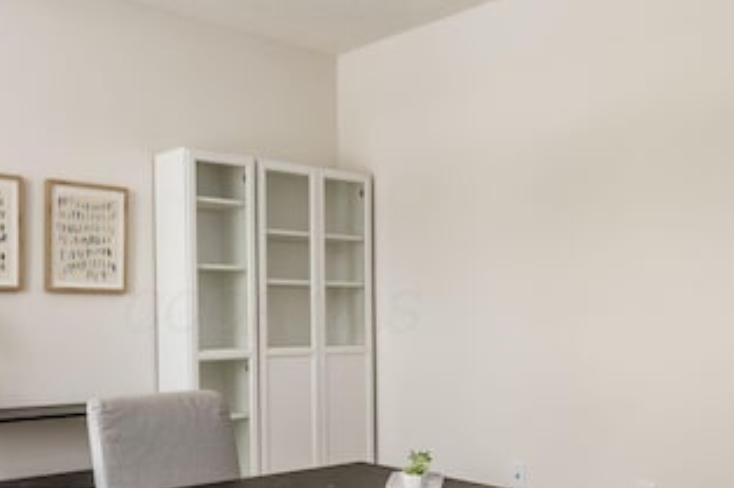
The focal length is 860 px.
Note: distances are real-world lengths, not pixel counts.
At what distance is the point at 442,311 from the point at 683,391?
126 centimetres

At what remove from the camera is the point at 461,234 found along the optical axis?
427 centimetres

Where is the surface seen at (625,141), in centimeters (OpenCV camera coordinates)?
(104, -41, 367)

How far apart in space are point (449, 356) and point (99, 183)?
74.3 inches

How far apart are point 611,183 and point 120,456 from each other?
236 centimetres

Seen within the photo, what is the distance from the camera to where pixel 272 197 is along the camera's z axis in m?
4.38

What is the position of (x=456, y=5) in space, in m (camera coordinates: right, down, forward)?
(0.41, -1.13, 4.25)

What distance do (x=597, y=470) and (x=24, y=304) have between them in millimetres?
2535

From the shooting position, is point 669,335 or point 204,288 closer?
point 669,335

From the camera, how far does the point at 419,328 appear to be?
4452mm

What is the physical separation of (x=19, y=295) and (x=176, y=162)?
94 cm

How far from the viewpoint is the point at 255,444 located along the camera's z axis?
4.05 meters

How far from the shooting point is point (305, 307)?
174 inches

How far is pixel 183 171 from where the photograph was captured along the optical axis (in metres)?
3.92

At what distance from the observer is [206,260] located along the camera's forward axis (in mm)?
4128

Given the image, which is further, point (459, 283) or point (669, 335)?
point (459, 283)

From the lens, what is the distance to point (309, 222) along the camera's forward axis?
14.6 ft

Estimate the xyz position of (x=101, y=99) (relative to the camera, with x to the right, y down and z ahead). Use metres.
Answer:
(-1.23, -0.67, 3.90)

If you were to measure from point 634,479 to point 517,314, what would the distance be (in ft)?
2.87

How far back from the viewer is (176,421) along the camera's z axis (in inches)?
96.0

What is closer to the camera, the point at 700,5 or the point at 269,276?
the point at 700,5
